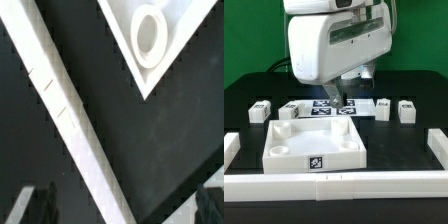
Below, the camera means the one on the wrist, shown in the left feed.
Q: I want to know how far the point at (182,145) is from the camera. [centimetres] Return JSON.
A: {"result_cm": 21.8}
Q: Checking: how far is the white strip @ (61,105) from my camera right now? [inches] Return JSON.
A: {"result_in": 6.8}
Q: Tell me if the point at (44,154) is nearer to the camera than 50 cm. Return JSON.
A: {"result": true}
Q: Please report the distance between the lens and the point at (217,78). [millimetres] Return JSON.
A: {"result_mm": 200}
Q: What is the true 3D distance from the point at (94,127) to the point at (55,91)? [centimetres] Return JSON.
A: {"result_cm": 5.7}
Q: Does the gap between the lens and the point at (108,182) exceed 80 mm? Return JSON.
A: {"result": true}
